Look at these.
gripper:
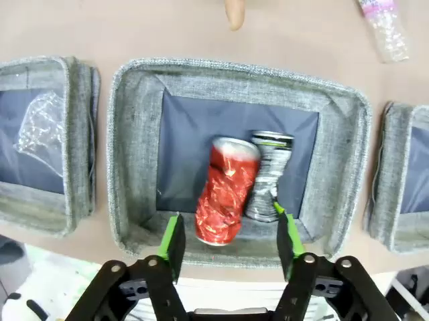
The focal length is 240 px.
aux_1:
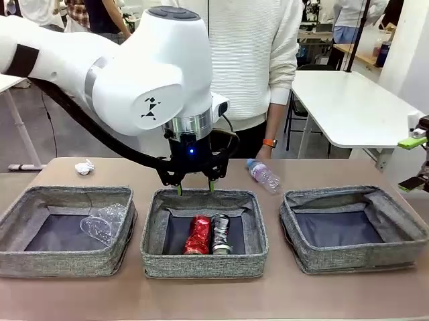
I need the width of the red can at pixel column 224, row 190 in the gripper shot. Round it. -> 2 inches
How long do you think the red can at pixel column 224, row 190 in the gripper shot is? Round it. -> 5 inches
